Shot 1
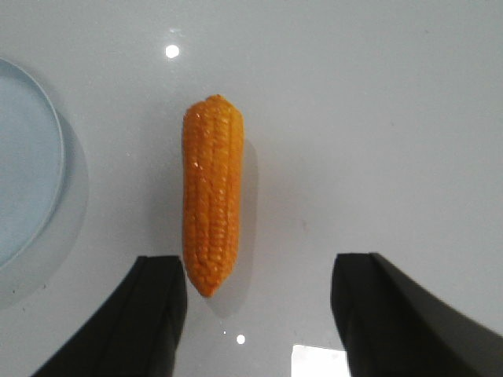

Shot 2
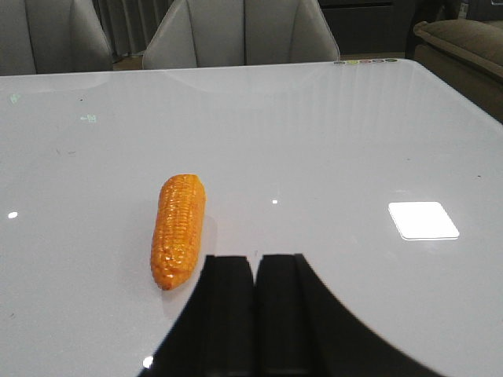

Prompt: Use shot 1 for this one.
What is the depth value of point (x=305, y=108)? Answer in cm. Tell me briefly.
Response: It's roughly 31.2 cm from the lens.

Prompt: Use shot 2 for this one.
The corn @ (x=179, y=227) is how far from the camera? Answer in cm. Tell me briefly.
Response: 32.3 cm or so.

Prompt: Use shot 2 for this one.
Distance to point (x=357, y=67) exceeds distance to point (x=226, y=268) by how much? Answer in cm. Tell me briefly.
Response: 70.5 cm farther.

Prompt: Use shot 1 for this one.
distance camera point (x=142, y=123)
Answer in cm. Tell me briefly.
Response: Looks like 31.3 cm.

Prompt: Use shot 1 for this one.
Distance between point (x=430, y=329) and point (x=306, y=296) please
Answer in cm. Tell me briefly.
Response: It's about 21.8 cm.

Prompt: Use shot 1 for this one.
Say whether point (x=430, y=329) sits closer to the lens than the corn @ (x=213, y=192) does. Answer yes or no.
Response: yes

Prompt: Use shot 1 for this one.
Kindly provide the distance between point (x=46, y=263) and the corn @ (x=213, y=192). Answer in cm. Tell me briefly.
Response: ~14.5 cm

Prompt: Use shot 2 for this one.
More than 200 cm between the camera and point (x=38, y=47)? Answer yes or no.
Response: no

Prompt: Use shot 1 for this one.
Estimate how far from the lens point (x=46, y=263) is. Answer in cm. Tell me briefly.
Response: About 29.4 cm from the camera.

